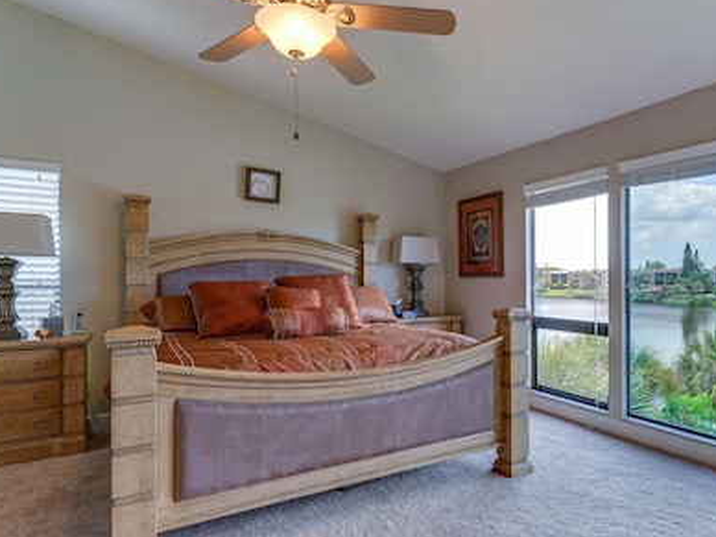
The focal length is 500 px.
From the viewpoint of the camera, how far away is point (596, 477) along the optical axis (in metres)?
2.67

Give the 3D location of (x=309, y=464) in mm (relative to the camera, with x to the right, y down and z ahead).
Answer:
(-215, 931, 2404)

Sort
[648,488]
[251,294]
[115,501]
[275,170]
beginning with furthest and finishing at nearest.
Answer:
[275,170], [251,294], [648,488], [115,501]

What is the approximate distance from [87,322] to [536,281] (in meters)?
3.62

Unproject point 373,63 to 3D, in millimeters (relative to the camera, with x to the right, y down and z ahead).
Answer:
(142, -1416, 3636)

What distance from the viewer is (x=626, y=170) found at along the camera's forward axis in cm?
332

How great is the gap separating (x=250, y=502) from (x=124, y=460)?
58cm

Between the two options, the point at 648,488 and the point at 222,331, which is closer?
the point at 648,488

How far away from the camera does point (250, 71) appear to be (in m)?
4.25

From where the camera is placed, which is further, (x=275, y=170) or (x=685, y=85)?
(x=275, y=170)

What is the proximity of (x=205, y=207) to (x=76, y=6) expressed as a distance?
154cm

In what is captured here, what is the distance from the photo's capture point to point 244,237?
4539 mm

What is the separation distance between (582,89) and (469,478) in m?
2.60

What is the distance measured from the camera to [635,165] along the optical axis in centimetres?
324

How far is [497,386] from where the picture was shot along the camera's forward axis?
290cm

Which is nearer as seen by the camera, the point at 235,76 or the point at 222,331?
the point at 222,331

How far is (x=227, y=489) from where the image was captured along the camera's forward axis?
88.1 inches

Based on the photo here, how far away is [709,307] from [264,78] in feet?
12.2

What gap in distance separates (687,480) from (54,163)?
15.6 ft

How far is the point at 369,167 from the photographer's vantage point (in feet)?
16.9

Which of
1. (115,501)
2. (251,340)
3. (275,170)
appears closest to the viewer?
(115,501)

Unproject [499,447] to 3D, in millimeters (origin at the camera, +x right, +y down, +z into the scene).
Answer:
(854, 1080, 2864)

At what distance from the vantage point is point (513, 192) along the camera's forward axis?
4.46 m
